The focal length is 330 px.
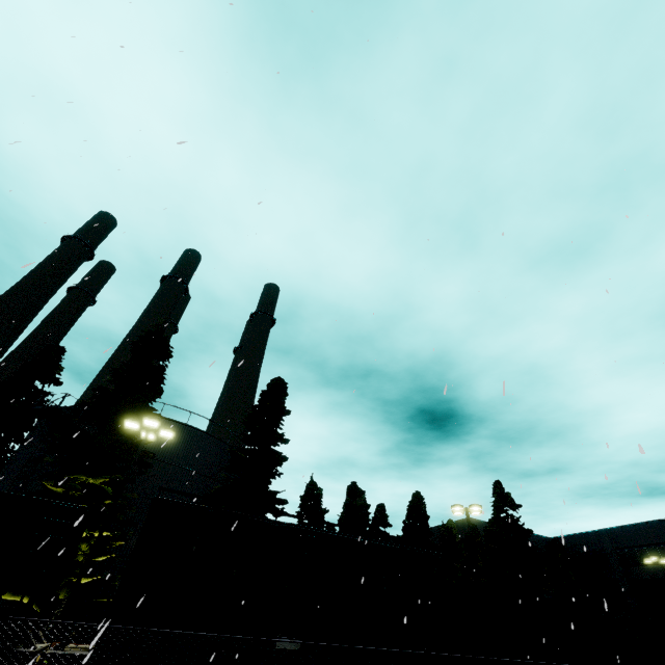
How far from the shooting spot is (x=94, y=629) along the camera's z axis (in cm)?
1781

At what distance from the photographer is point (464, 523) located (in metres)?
45.3

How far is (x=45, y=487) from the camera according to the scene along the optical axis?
16.6 metres

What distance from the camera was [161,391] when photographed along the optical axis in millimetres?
22219

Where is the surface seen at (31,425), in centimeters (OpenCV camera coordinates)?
(-2269, 701, 2508)

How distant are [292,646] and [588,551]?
44361mm

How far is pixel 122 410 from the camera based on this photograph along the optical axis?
2177 cm

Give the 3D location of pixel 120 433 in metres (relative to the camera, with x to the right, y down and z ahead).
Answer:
(-13.45, 6.41, 21.05)

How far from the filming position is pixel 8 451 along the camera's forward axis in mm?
23938

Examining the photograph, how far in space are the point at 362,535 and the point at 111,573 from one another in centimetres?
2741

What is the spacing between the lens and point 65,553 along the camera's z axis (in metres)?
9.38

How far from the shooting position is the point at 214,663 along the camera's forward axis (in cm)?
863

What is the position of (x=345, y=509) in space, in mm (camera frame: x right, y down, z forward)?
(1641, 22378, 42000)

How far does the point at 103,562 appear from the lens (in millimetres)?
18562
